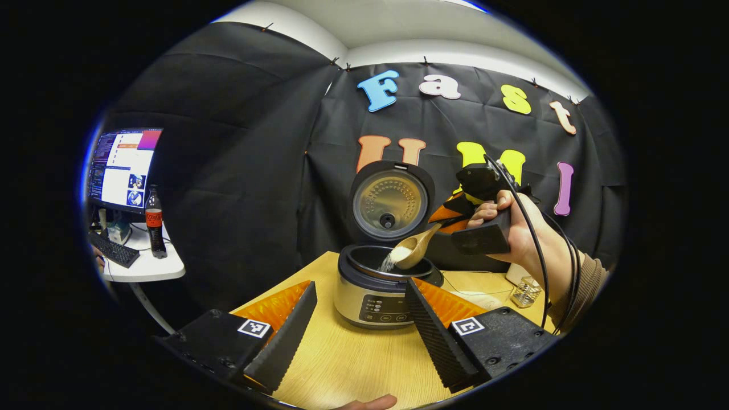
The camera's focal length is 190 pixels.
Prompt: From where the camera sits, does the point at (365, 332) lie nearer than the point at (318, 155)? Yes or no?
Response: yes

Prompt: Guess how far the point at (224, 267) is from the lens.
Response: 22.9 in

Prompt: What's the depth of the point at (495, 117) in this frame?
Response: 22.5 in

